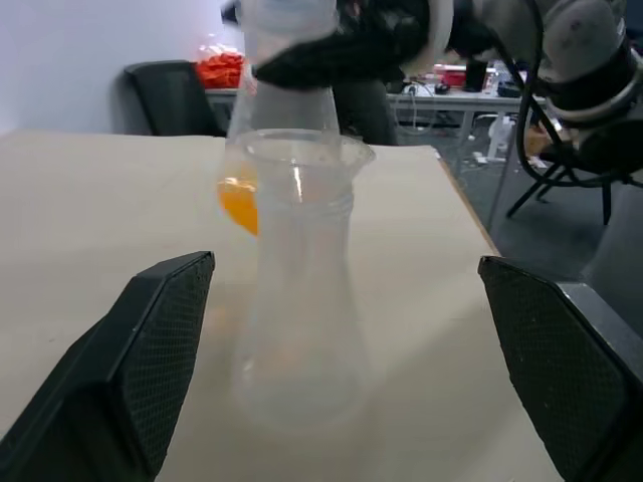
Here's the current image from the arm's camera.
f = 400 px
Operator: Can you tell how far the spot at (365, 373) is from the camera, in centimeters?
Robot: Measured from the camera, the spot at (365, 373) is 23.1 cm away.
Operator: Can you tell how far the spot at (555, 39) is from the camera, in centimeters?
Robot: Measured from the camera, the spot at (555, 39) is 25.1 cm away.
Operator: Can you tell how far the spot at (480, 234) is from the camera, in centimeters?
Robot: Measured from the camera, the spot at (480, 234) is 39.8 cm away.
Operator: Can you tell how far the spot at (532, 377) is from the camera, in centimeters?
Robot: Measured from the camera, the spot at (532, 377) is 7.7 cm away.
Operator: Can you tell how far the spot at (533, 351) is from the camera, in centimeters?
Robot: Measured from the camera, the spot at (533, 351) is 7.7 cm away.
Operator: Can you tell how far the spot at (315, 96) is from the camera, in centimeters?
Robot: Measured from the camera, the spot at (315, 96) is 22.7 cm away.
